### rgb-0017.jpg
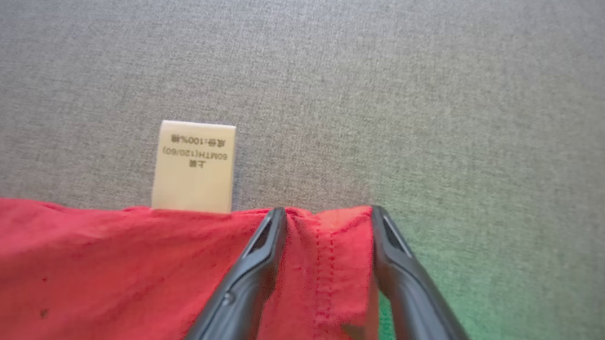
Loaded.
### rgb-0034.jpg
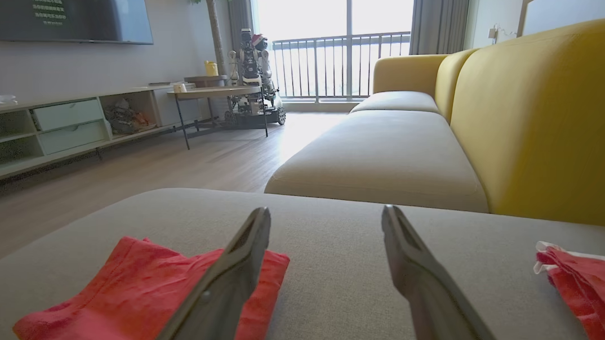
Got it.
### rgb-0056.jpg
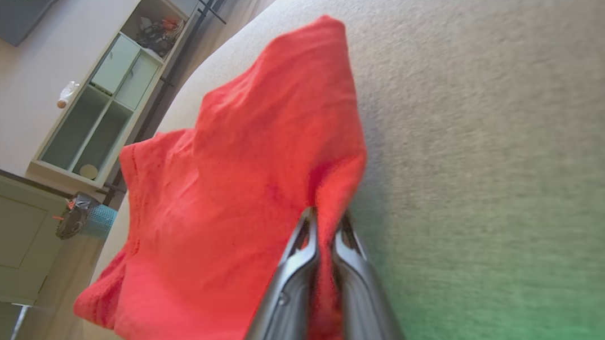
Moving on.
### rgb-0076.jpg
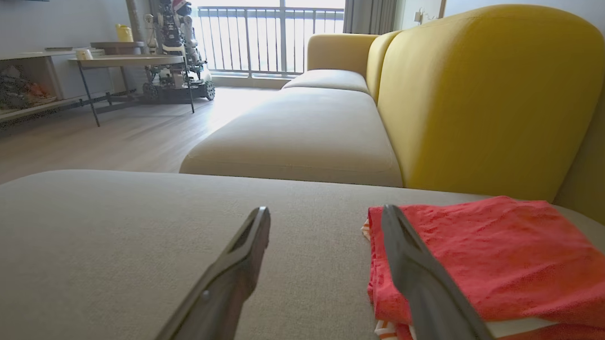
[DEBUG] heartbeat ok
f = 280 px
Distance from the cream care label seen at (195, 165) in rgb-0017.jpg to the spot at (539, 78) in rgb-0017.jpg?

154 millimetres

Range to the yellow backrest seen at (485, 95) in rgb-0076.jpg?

496 millimetres

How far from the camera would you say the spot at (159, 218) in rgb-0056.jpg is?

170 millimetres

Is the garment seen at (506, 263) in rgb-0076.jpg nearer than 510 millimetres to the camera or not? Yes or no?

yes

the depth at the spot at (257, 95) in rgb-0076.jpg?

3162 millimetres

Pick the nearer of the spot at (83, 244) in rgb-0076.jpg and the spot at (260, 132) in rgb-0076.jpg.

the spot at (83, 244) in rgb-0076.jpg

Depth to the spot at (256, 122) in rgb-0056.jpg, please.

115 millimetres

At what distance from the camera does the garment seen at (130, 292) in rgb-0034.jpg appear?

288 millimetres

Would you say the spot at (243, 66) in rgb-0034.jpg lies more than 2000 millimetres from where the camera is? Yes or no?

yes

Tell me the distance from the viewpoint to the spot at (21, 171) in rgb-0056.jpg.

1796 millimetres

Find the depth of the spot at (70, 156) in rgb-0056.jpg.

1942 millimetres

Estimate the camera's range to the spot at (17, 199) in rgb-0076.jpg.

453 millimetres

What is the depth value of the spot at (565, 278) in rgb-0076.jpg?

200 millimetres

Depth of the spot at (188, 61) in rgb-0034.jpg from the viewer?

3122 millimetres

